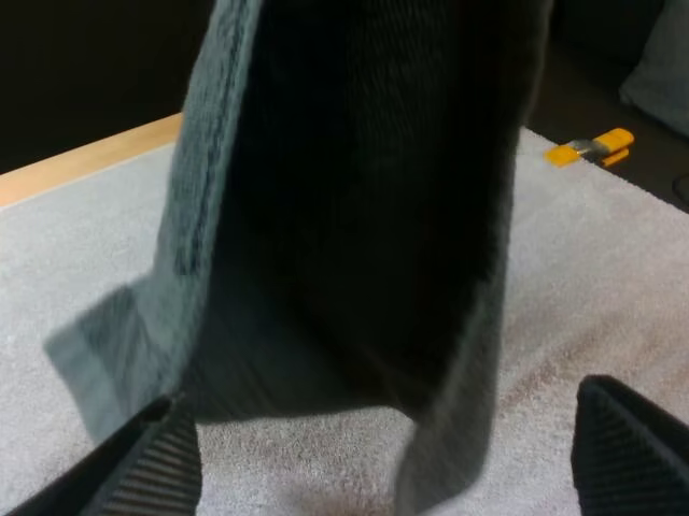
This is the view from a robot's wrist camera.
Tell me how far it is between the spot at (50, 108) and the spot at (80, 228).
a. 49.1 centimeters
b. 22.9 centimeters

b.

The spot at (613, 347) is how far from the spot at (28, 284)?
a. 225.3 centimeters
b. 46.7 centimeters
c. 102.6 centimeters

b.

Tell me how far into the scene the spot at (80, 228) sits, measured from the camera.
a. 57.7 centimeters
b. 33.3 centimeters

a.

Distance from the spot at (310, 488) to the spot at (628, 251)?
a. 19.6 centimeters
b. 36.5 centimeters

b.

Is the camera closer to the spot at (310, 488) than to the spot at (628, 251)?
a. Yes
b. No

a.

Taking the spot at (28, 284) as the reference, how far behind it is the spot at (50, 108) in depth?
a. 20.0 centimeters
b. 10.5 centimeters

a.

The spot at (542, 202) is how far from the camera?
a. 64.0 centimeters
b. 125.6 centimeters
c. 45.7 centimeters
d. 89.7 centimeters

a.

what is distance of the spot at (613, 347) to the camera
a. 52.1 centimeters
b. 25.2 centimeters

a.

